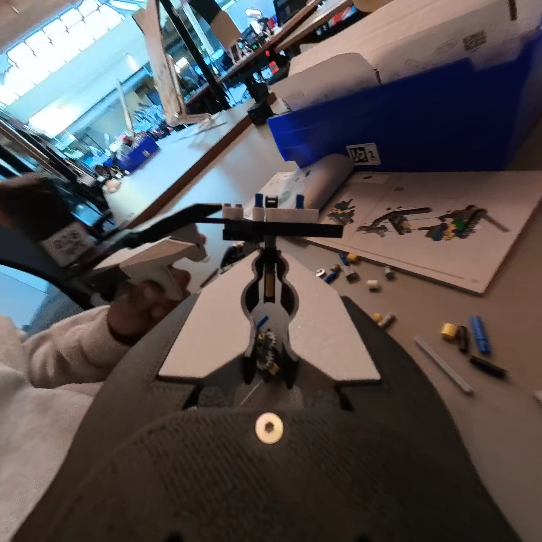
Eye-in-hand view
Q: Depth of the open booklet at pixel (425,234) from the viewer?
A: Roughly 20.5 centimetres.
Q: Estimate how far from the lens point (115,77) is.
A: I'd say 464.3 centimetres.
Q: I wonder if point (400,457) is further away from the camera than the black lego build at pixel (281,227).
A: No
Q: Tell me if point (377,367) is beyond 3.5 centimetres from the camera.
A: Yes
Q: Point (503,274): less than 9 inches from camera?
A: Yes
